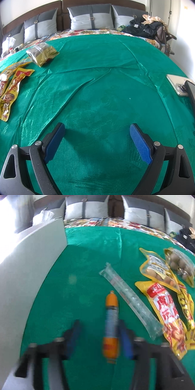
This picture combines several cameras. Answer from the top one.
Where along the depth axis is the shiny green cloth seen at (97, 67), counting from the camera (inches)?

Approx. 8.2in

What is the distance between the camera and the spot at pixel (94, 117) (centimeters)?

Approx. 13.0cm

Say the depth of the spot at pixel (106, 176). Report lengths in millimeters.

Approx. 78mm

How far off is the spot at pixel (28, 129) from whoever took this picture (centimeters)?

Approx. 11.1cm

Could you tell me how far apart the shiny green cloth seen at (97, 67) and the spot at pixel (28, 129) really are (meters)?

Approx. 0.190m

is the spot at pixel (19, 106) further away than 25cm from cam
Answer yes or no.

No

